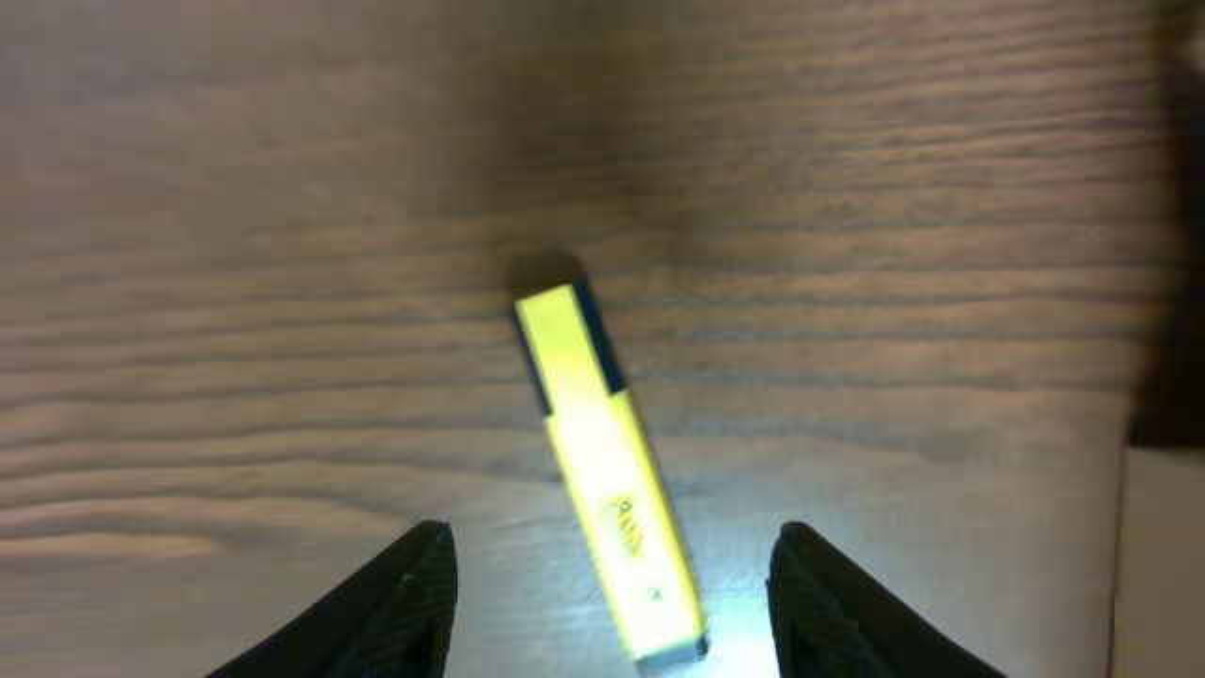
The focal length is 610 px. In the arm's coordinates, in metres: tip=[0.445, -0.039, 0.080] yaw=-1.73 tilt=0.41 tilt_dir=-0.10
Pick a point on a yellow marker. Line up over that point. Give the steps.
Yellow marker: pixel (592, 422)
Going straight down, the gripper lands at: (610, 449)
Gap right in the image: about -0.005 m
Gap up in the image: about 0.007 m
Image right, in the arm's axes = (cos(yaw), sin(yaw)) = (cos(-1.73), sin(-1.73)) = (-0.159, -0.987)
Image up, in the arm's axes = (-sin(yaw), cos(yaw)) = (0.987, -0.159)
Move = gap right * image right + gap up * image up = -0.005 * (-0.159, -0.987) + 0.007 * (0.987, -0.159) = (0.008, 0.004) m
Goal = tip + move = (0.445, -0.039) + (0.008, 0.004) = (0.453, -0.035) m
Distance to move = sqrt(0.008^2 + 0.004^2) = 0.009 m
Lined up to begin with (within 0.02 m)? 0.009 < 0.02, so yes
